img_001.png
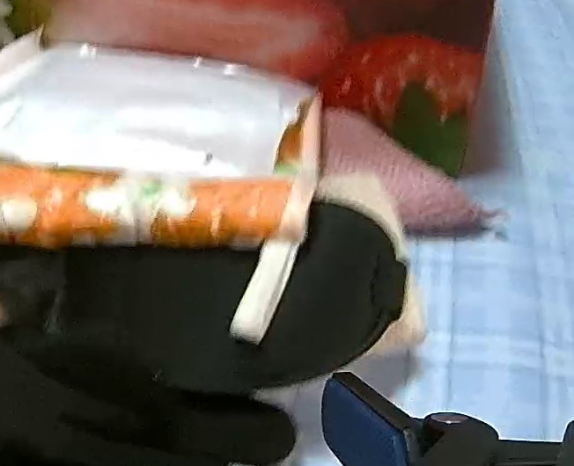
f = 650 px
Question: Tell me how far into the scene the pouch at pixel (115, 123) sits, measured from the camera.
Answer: about 24.0 centimeters

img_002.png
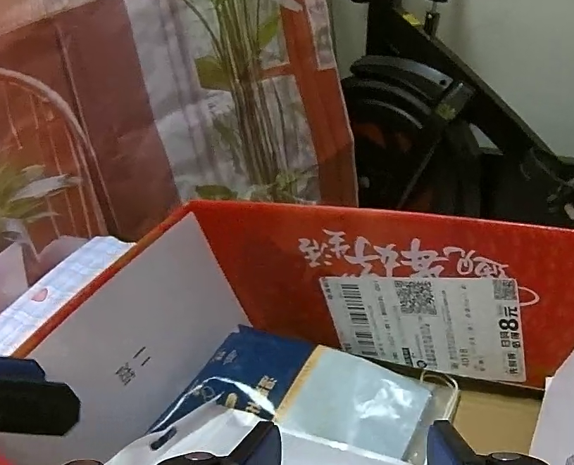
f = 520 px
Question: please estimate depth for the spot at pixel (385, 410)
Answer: about 30.4 centimeters

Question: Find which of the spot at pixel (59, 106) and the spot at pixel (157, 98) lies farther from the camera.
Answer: the spot at pixel (157, 98)

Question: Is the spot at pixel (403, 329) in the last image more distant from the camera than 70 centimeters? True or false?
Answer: false

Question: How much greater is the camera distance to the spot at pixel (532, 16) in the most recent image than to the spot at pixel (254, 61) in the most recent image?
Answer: about 15.4 centimeters

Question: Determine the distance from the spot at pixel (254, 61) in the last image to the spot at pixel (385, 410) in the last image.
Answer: about 69.3 centimeters

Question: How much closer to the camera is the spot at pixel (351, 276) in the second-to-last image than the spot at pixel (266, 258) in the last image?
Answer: 16.5 centimeters

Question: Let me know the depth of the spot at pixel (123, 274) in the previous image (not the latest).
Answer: about 19.5 centimeters

